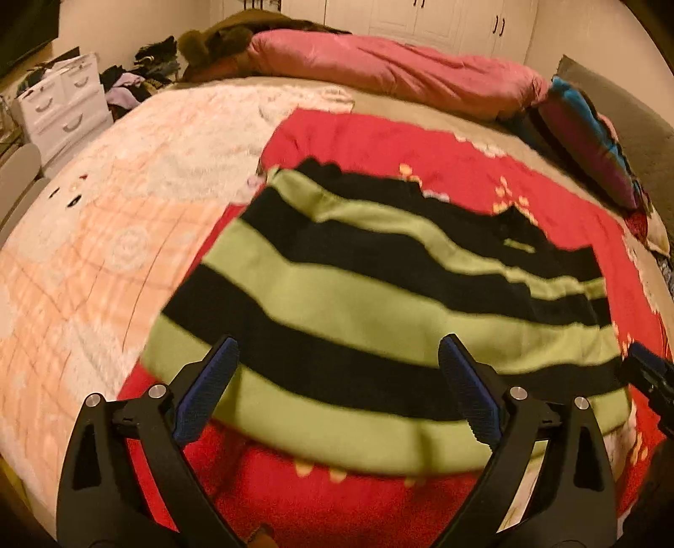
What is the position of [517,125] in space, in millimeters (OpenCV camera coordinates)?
(580, -459, 590)

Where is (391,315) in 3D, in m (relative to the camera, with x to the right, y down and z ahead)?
(0.032, 0.027, 0.148)

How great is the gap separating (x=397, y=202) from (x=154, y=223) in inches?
9.77

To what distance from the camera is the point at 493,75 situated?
49.1 cm

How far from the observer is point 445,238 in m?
0.18

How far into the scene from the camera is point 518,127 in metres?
0.59

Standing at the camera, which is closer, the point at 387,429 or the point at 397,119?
the point at 387,429

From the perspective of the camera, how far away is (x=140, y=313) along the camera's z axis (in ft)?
0.56

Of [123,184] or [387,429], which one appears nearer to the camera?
[387,429]

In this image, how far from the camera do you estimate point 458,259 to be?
7.32 inches

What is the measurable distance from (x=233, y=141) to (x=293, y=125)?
0.318 ft

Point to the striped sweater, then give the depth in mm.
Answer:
[380, 303], 151 mm

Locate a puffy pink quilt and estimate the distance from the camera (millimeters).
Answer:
[380,62], 534 millimeters

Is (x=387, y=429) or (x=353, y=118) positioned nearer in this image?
(x=387, y=429)

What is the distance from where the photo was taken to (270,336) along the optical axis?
0.468ft

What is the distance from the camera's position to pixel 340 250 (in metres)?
0.17

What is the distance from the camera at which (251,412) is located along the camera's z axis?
0.378 ft

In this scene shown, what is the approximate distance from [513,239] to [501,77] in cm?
63.7

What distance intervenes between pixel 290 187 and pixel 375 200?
6.5 cm
